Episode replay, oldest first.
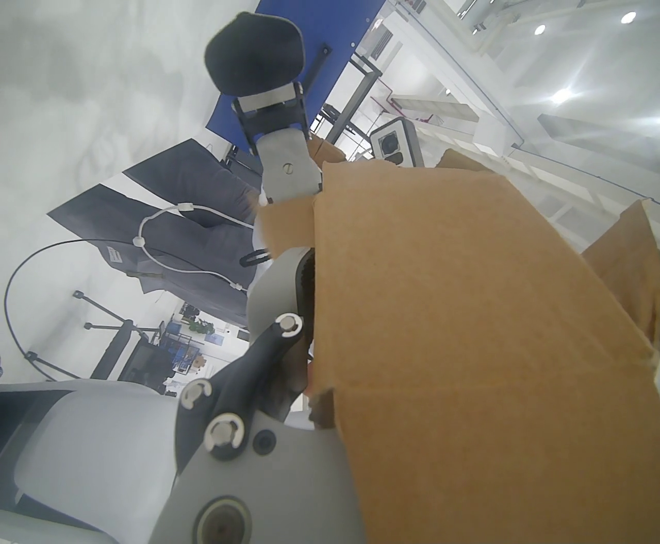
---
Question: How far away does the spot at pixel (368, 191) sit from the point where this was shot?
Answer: 112 millimeters

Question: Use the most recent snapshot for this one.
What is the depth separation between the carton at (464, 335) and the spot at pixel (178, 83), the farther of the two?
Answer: 215 millimeters

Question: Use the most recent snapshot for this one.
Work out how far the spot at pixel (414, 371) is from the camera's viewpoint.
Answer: 63 millimeters

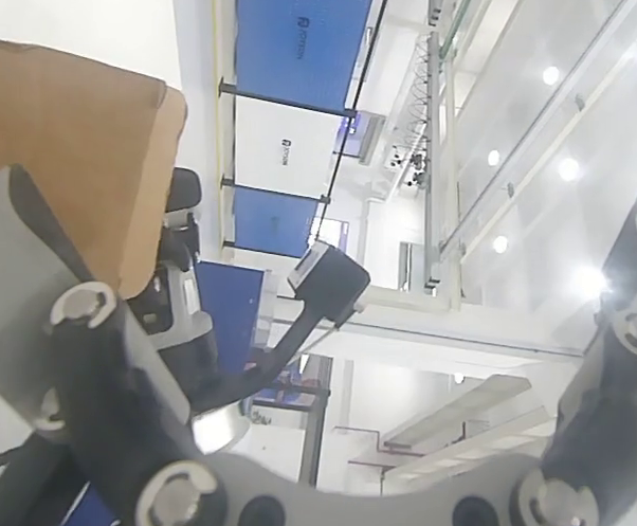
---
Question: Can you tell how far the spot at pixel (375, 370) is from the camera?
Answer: 7605 millimeters

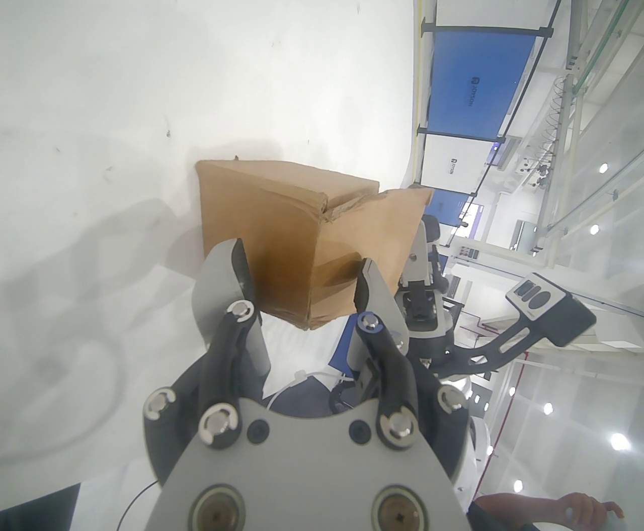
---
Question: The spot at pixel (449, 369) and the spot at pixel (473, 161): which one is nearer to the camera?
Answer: The spot at pixel (449, 369)

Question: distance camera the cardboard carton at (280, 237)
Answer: 115 millimeters

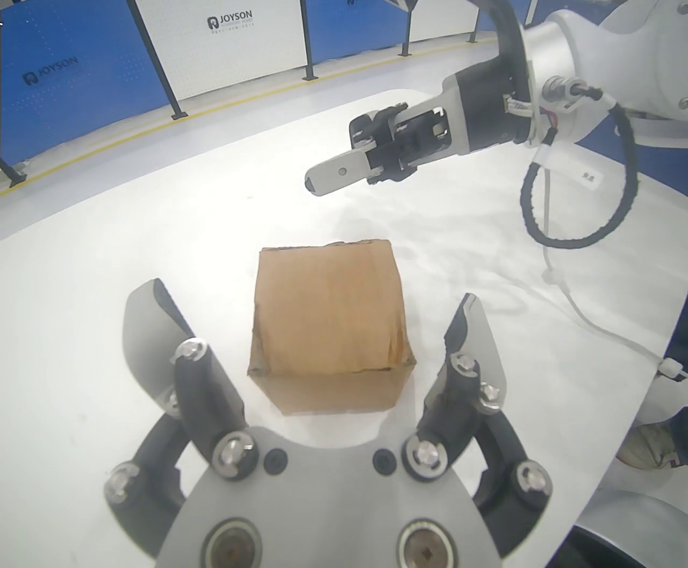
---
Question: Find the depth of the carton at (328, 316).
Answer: 129 millimeters

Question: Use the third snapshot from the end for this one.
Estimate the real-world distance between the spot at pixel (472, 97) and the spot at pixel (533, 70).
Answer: 1144 millimeters

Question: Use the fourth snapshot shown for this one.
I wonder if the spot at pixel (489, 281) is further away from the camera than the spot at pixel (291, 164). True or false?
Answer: False

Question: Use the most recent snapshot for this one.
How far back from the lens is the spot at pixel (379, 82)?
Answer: 2608 millimeters

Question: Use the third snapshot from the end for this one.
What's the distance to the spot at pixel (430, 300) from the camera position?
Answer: 6701 millimeters

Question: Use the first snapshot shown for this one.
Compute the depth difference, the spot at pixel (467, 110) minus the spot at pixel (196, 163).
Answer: 4785 millimeters

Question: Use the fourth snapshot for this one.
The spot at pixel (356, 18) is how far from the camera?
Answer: 2588 millimeters

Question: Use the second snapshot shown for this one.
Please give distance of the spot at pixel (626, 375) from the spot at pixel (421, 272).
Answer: 7309 millimeters

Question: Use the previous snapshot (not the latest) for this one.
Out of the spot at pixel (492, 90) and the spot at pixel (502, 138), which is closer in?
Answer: The spot at pixel (492, 90)

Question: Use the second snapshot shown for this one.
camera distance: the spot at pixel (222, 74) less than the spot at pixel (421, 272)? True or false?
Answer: True

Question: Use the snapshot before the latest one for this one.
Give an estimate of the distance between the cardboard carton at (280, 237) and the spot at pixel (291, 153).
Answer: 117 millimeters

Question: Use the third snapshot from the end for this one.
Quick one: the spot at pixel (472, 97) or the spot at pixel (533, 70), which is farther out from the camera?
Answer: The spot at pixel (472, 97)

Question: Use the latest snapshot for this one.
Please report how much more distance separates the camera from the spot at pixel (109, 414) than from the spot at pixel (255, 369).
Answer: 64 millimeters

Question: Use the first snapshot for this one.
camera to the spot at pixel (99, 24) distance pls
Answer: 137 millimeters

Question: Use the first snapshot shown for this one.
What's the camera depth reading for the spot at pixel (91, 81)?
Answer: 159 millimeters

